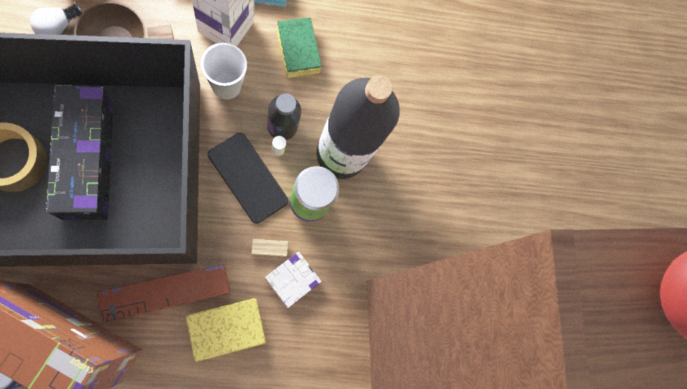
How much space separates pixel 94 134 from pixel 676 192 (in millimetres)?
1012

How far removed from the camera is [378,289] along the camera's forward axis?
2.930ft

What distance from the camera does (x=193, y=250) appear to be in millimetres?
887

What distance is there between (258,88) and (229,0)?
191 mm

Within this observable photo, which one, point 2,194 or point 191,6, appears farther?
point 191,6

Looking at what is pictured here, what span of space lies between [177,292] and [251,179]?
0.21 meters

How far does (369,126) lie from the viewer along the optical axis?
766mm

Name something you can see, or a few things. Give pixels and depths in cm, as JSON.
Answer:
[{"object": "box", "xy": [163, 292], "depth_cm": 89.9}, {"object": "can", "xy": [313, 194], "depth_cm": 87.5}, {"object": "bottle", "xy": [283, 116], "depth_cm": 91.8}]

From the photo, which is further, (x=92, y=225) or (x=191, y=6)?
(x=191, y=6)

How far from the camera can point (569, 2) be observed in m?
1.15

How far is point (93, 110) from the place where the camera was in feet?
2.94

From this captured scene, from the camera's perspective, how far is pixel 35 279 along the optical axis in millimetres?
910

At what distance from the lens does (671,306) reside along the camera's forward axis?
0.35m

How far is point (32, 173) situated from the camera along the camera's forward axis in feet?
2.95

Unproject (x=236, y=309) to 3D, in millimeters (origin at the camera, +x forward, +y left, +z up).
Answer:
(917, 163, -176)

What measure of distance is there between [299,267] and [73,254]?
0.33 meters

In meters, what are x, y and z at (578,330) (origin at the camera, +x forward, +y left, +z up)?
(0.370, -0.146, -0.084)

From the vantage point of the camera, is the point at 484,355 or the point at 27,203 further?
the point at 27,203
